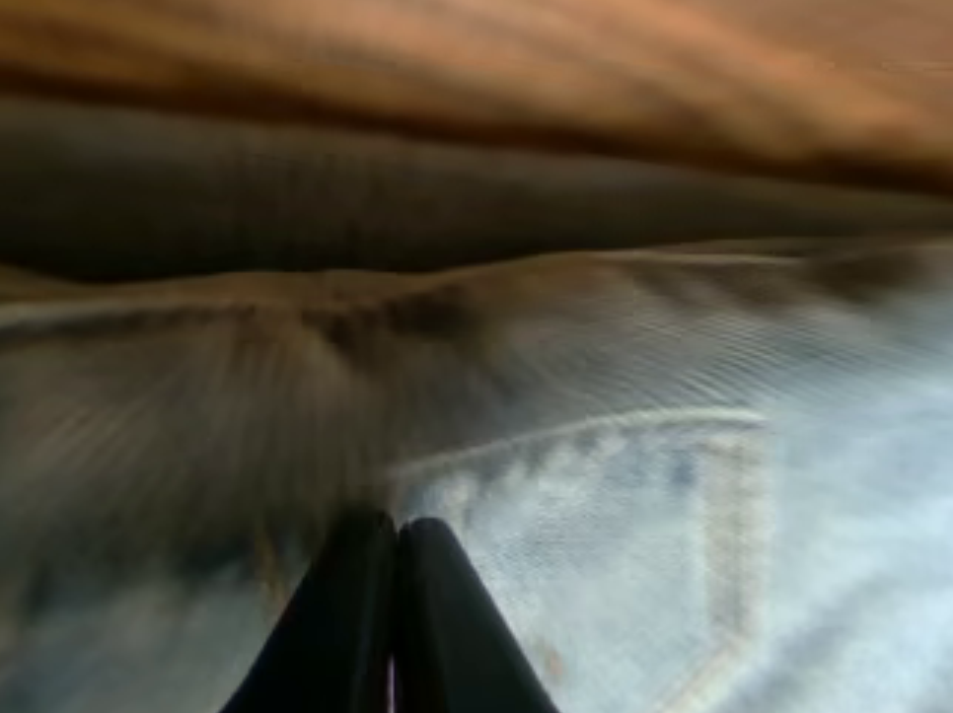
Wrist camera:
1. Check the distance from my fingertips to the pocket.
Approx. 4.8 cm.
